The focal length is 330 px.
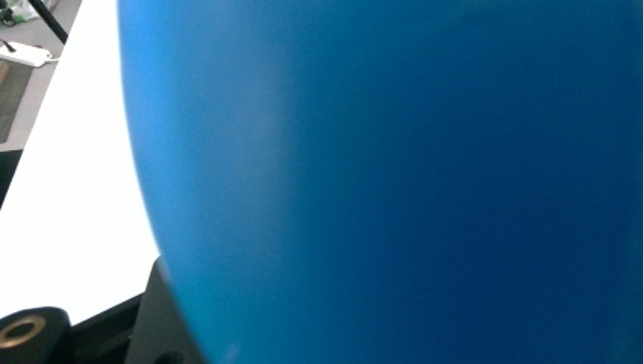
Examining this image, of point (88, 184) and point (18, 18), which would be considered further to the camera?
point (18, 18)

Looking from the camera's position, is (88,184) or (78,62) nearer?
(88,184)

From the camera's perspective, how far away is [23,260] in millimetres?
176

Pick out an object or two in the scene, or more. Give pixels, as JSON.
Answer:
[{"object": "bottle", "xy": [395, 175]}]

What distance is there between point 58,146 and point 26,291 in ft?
0.346

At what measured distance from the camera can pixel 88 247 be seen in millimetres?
180

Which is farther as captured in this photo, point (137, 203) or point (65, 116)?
point (65, 116)

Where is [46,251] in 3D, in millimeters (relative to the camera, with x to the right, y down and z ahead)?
(-150, 38, 179)

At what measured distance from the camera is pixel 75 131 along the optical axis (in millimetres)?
234

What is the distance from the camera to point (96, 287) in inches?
6.56

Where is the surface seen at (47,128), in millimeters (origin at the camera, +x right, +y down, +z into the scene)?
(-198, -40, 237)

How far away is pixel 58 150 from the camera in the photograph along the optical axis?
0.223m

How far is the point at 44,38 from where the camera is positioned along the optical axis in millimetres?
1508

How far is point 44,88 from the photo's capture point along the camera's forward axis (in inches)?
51.66

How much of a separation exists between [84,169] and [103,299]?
0.314ft

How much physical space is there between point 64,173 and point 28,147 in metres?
0.043

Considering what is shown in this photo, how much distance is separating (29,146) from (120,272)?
13.3cm

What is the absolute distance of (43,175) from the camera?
211mm
